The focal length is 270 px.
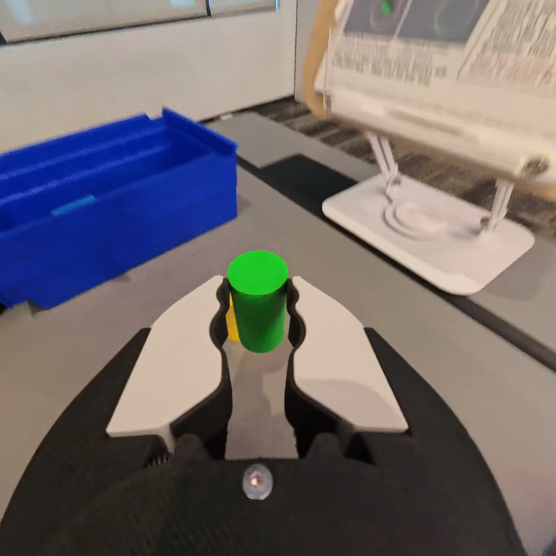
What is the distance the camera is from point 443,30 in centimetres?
22.8

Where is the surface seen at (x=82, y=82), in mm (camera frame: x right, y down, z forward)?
(-1516, -1499, 2079)

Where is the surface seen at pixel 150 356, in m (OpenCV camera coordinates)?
(-0.039, 0.025, 0.079)

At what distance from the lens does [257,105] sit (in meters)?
3.17

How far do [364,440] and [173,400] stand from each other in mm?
47

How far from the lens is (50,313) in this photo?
0.28 meters

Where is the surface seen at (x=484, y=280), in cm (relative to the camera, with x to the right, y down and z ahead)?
(22.0, 0.5, 30.4)

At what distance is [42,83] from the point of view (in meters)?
1.94

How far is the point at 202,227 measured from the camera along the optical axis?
0.37m

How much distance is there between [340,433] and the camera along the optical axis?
0.06 meters

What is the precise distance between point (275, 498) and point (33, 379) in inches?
11.80

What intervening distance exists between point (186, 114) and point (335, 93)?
290.1cm

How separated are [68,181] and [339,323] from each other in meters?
0.47

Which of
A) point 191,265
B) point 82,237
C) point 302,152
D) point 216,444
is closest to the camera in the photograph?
point 216,444

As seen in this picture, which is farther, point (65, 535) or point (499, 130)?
point (499, 130)

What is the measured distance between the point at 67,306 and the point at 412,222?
1.426 ft

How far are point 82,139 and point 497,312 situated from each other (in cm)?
56.1

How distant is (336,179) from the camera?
471mm

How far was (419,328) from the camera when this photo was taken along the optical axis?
0.27m

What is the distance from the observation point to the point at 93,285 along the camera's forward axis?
307mm

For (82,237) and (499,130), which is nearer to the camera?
(499,130)

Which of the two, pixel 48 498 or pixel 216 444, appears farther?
pixel 216 444

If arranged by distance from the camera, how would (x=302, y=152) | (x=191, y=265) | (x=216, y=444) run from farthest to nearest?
(x=302, y=152) → (x=191, y=265) → (x=216, y=444)
